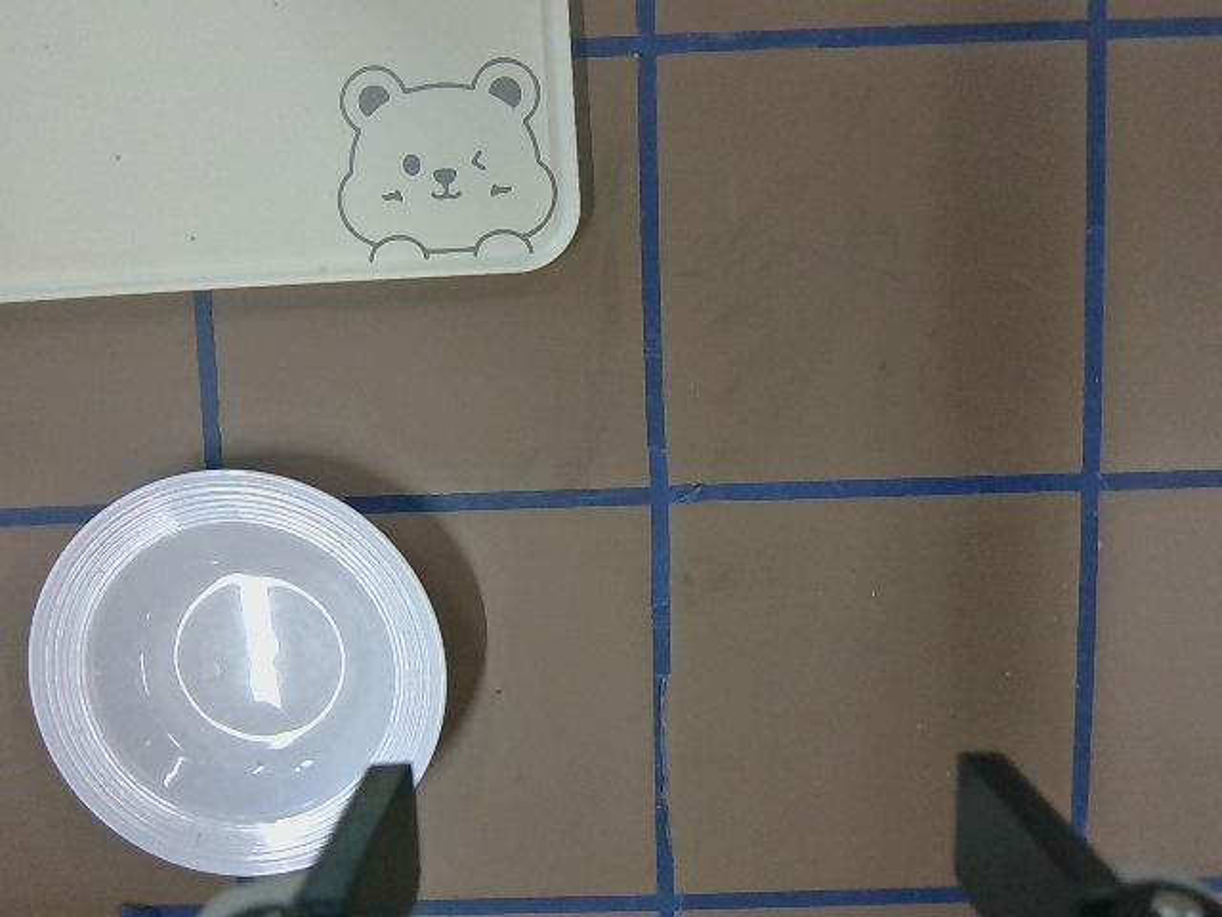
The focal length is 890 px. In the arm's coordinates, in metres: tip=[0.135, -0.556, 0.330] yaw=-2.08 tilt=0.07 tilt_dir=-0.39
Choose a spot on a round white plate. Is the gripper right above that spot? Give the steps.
Round white plate: pixel (235, 640)
Spot straight below the gripper: (644, 538)
Offset right in the picture: about -0.230 m
Offset up in the picture: about -0.052 m
Picture right, in the arm's axes = (cos(yaw), sin(yaw)) = (cos(-2.08), sin(-2.08)) = (-0.487, -0.873)
Picture up, in the arm's axes = (-sin(yaw), cos(yaw)) = (0.873, -0.487)
Move = offset right * picture right + offset up * picture up = -0.230 * (-0.487, -0.873) + (-0.052) * (0.873, -0.487) = (0.067, 0.226) m
Target = tip + move = (0.135, -0.556) + (0.067, 0.226) = (0.202, -0.330) m
Distance to move = sqrt(0.067^2 + 0.226^2) = 0.236 m
Lined up (within 0.02 m)? 0.236 >= 0.02, so no
